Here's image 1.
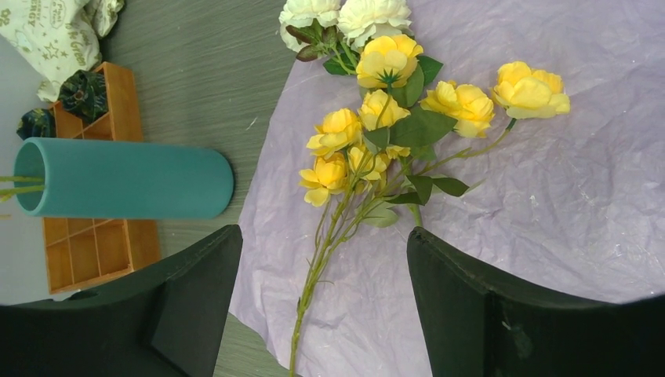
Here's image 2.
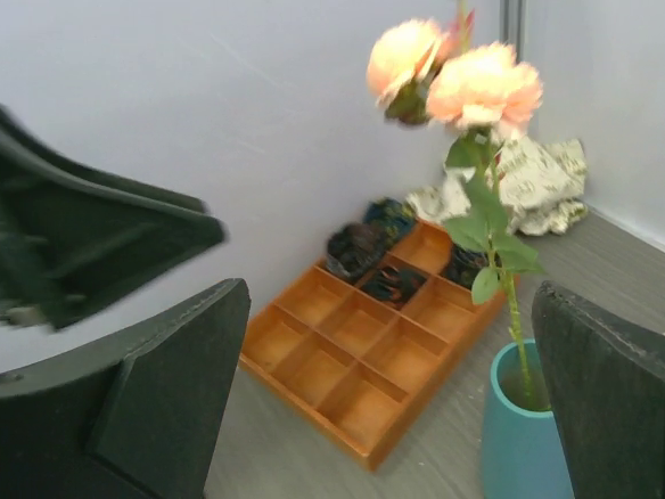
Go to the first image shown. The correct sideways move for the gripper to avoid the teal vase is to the right.
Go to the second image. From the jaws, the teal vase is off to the right as seen in the photo.
